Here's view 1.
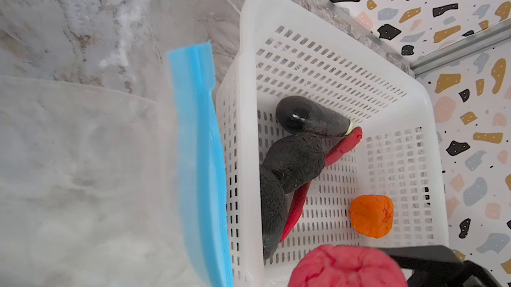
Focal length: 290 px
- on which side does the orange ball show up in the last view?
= right
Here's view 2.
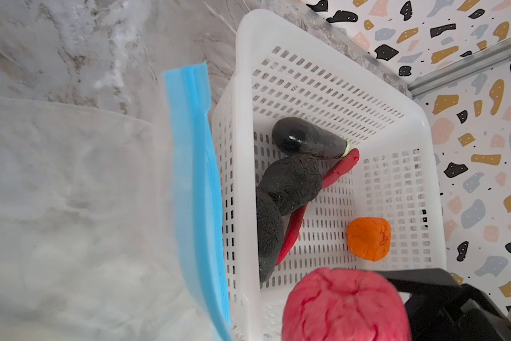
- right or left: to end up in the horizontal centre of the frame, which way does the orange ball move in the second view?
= left
